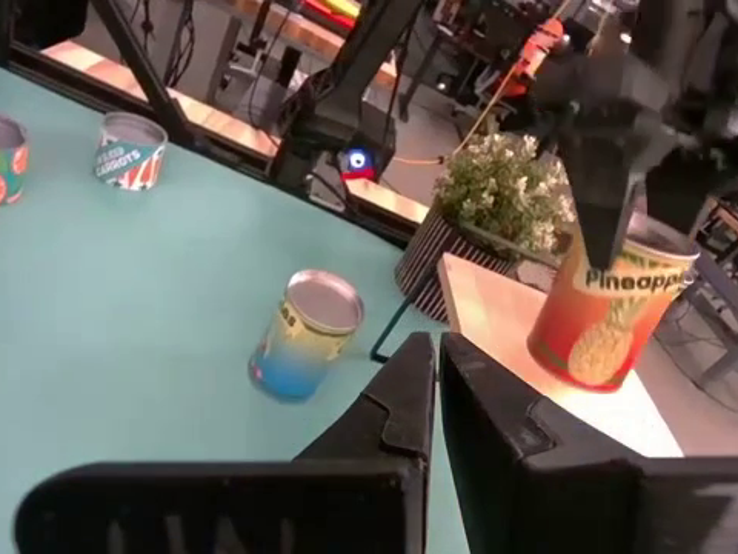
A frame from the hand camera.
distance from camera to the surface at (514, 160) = 0.557 meters
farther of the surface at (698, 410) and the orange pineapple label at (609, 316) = the surface at (698, 410)
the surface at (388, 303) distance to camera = 0.614 meters
